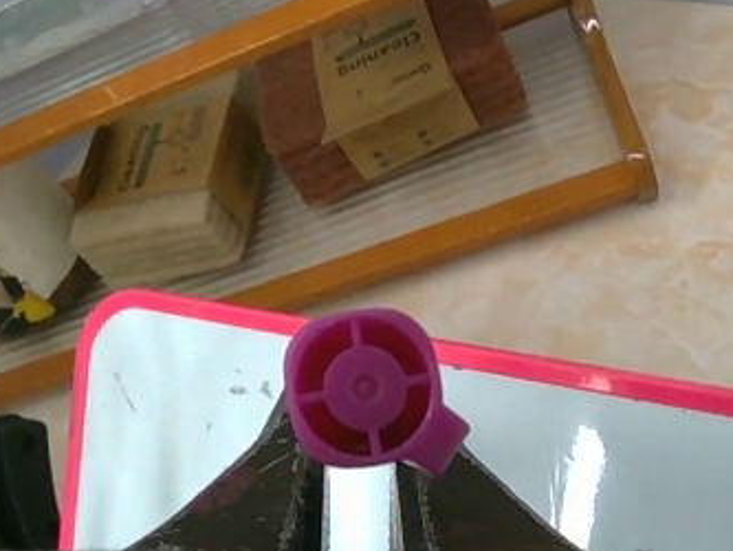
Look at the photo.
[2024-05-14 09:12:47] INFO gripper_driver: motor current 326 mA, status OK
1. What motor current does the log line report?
326 mA
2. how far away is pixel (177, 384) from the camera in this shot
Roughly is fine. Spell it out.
twenty-seven centimetres
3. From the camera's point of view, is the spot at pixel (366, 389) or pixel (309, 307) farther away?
pixel (309, 307)
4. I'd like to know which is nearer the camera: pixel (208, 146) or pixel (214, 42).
pixel (214, 42)
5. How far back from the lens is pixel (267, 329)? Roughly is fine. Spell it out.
twenty-five centimetres
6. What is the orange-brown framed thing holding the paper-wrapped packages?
It looks like a storage rack or shelf.
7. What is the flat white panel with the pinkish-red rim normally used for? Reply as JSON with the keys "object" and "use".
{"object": "whiteboard", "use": "writing and drawing with erasable markers"}
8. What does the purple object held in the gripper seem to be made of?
It seems to be made of plastic.
